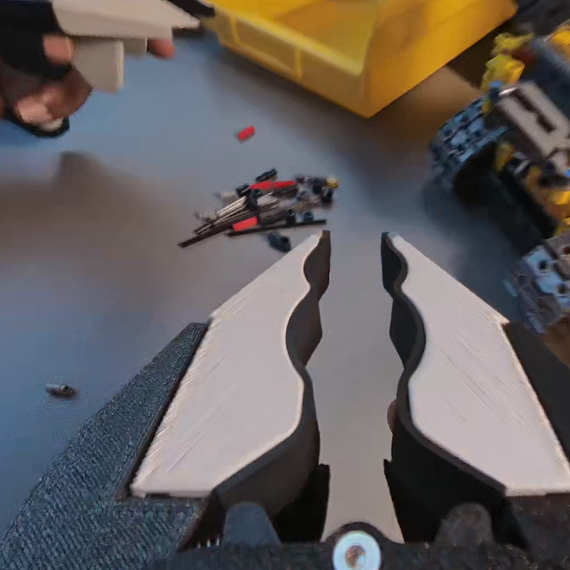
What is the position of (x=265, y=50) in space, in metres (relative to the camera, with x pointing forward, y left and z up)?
(0.364, 0.012, 0.196)

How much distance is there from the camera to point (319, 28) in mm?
444

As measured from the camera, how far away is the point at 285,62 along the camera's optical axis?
13.87 inches

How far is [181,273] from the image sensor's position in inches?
11.01

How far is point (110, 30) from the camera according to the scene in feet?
0.747

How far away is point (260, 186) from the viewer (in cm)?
31.2

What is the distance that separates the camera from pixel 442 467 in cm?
6.5

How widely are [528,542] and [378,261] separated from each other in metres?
0.221

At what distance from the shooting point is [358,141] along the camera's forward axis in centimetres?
33.6

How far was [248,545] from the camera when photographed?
55 millimetres

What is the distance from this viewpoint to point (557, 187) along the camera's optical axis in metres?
0.169

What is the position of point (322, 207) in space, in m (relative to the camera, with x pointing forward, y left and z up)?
(0.299, -0.029, 0.055)

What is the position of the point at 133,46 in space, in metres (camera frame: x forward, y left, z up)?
(0.281, 0.088, 0.147)
